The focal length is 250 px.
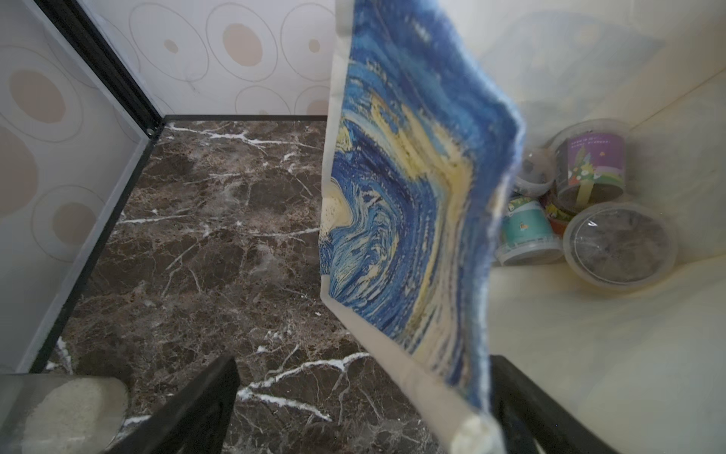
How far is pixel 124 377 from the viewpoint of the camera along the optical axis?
266mm

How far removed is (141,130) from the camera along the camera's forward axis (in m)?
0.47

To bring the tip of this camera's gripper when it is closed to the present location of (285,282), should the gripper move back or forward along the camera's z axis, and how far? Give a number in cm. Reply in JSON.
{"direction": "forward", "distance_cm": 22.2}

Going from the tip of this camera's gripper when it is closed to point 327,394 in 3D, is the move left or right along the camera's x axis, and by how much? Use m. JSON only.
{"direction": "left", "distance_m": 0.033}

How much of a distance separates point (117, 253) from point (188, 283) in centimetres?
11.3

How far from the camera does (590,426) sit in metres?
0.25

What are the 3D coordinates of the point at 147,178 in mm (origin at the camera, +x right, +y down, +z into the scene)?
(-328, -69, 392)

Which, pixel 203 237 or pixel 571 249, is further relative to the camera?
pixel 203 237

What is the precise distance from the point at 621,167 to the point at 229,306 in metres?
0.45

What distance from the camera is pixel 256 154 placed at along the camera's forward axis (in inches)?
16.41

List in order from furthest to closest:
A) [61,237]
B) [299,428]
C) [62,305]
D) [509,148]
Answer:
[61,237], [62,305], [299,428], [509,148]

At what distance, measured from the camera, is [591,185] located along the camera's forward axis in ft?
0.85

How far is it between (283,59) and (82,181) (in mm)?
350

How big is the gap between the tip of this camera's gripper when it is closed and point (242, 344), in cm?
24.1

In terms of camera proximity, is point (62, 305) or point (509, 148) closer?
point (509, 148)

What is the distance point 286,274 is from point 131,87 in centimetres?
41.8

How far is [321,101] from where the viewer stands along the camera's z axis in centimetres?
47.4

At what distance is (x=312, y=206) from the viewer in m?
0.37

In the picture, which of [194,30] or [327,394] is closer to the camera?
[327,394]

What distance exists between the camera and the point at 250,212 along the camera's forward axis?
0.36 m

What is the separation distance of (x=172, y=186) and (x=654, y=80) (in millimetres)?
570

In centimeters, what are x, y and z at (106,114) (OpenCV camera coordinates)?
(-41.5, -17.3, 41.4)

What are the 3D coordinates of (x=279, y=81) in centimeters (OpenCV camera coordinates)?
(-14.0, -23.7, 44.3)

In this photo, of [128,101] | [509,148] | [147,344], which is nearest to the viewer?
[509,148]

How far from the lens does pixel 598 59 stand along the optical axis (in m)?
0.22

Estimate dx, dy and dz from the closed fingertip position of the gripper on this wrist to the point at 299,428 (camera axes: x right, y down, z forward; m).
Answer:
(-0.059, 0.135, 0.153)

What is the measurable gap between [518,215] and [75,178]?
2.005ft
